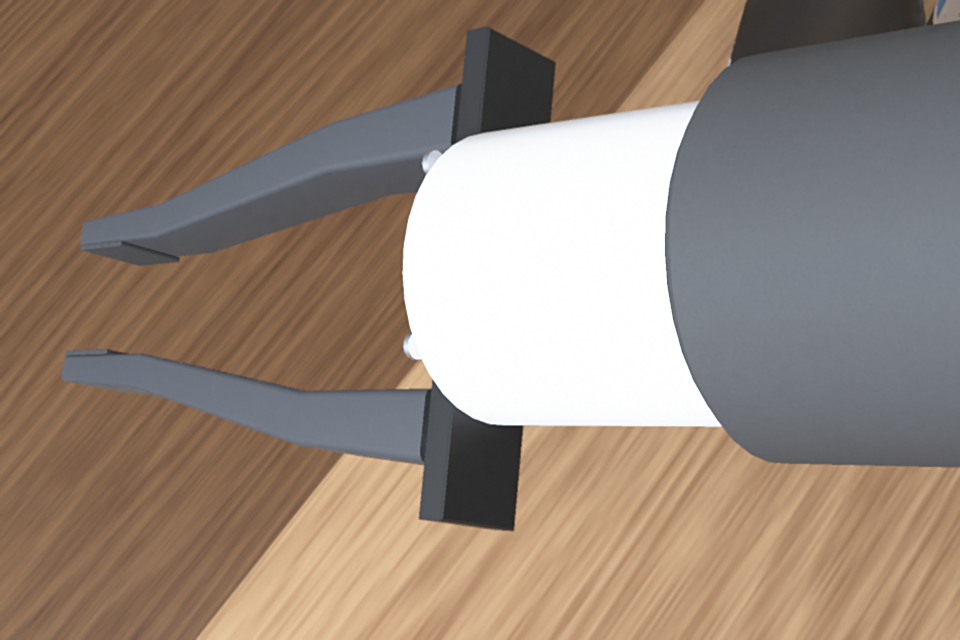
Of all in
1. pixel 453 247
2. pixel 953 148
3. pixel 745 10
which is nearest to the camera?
pixel 953 148

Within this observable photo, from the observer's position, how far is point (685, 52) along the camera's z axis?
65.7 cm

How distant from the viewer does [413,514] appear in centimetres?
58.1

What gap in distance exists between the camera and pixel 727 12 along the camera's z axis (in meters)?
0.664

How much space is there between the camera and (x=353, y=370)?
128.1cm

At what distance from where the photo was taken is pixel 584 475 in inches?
23.09

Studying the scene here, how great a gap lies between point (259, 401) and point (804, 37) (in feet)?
0.756

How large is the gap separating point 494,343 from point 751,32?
25.5 centimetres

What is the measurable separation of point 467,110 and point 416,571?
0.303 meters

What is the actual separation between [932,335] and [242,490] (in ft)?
3.502

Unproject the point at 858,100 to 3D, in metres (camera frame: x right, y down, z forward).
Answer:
(0.054, -0.031, 0.224)

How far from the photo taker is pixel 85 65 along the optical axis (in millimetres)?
1391

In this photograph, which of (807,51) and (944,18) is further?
(944,18)

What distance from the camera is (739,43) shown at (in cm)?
50.2

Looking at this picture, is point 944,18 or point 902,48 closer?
point 902,48

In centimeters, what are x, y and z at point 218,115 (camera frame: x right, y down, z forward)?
(-22.9, -17.9, 137.2)

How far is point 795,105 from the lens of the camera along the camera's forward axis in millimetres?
230

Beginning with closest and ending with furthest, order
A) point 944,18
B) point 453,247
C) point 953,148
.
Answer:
point 953,148
point 453,247
point 944,18

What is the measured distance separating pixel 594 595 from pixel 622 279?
13.28 inches

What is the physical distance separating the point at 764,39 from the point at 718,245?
0.272 meters

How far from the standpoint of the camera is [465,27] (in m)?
1.406

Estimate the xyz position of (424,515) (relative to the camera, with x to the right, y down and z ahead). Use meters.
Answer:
(-0.010, 0.036, 0.288)

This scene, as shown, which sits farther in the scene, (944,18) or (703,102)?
(944,18)
